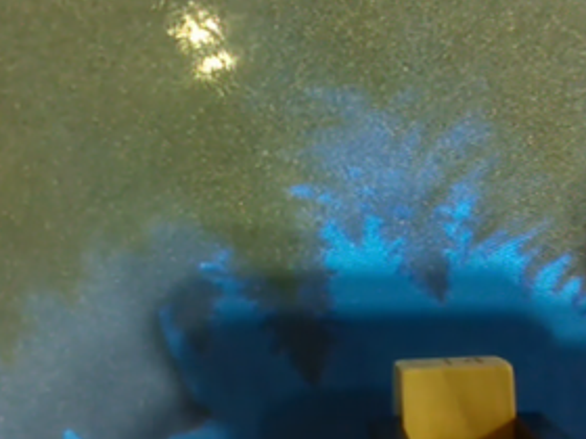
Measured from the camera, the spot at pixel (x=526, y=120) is 0.247 meters away.
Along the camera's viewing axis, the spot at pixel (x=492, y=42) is 0.245 meters out.
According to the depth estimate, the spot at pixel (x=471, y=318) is 0.249 meters from the camera.
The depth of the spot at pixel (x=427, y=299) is 0.247 meters.
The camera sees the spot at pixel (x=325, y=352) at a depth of 0.245 meters.
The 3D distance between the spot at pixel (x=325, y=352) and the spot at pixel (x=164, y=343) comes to 0.041 meters.
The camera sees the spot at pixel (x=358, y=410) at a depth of 0.247 meters.
